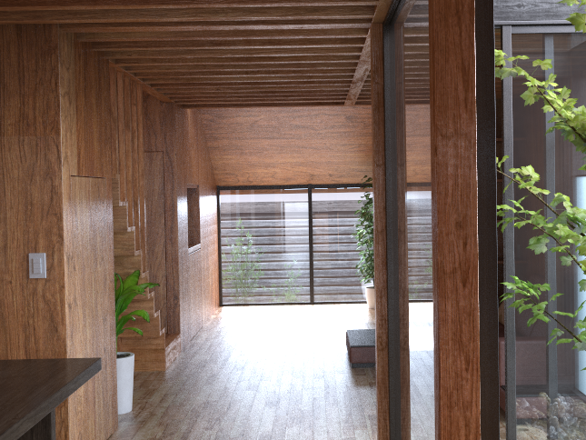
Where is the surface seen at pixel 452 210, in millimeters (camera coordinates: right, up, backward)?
(395, 24, -1975)

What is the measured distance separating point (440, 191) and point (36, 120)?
8.86 feet

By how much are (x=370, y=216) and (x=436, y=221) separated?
25.5ft

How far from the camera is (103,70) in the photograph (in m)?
4.90

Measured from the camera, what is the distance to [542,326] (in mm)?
4085

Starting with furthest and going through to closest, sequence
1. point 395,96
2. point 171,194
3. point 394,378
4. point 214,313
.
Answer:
1. point 214,313
2. point 171,194
3. point 394,378
4. point 395,96

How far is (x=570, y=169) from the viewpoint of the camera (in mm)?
4054

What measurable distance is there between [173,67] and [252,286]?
5.36 metres

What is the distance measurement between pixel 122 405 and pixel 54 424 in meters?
1.84

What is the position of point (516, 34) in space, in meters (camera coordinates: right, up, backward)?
(1.13, 0.94, -4.04)

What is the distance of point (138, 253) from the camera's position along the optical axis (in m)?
5.78

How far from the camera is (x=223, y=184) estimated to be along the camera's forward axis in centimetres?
1040

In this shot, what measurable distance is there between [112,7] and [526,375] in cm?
270

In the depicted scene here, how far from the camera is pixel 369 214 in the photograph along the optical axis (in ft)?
31.9

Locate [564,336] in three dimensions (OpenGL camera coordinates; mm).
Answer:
(1393, -599, -4082)

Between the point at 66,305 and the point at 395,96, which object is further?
the point at 66,305

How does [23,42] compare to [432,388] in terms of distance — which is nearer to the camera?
[432,388]

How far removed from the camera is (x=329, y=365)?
6.73 metres

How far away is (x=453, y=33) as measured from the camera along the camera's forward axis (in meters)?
1.96

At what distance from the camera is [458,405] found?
1.99 m

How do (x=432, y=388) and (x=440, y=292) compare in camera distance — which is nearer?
(x=440, y=292)

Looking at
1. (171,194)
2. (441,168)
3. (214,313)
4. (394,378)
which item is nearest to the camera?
(441,168)

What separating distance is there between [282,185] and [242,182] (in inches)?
20.3
